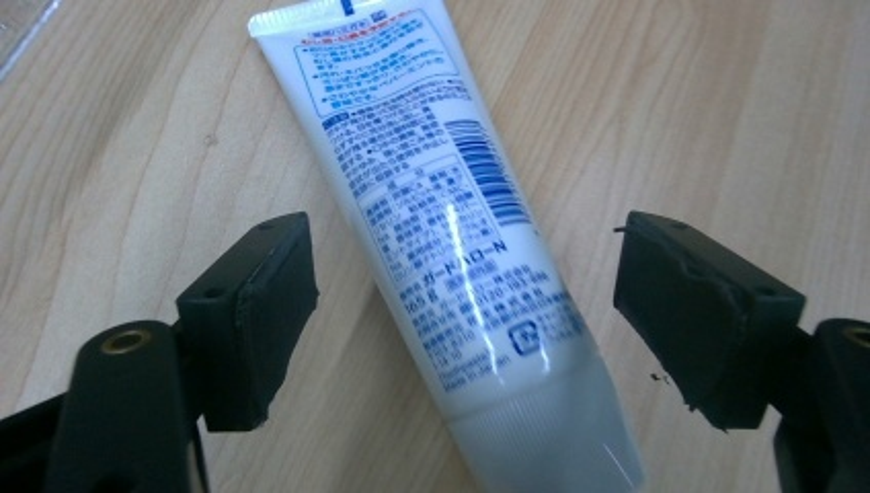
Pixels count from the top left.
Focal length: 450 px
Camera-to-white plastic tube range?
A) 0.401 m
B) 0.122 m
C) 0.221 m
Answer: B
